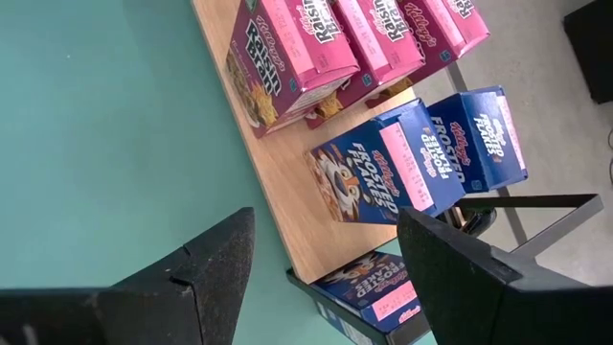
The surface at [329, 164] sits 27 centimeters from the camera.
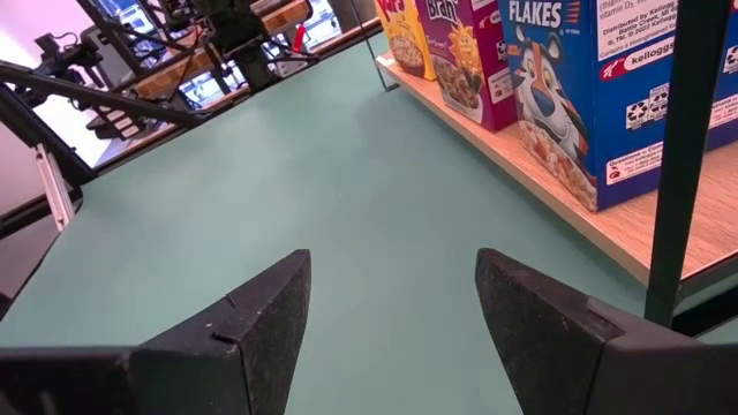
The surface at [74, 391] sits 4 centimeters from the camera.
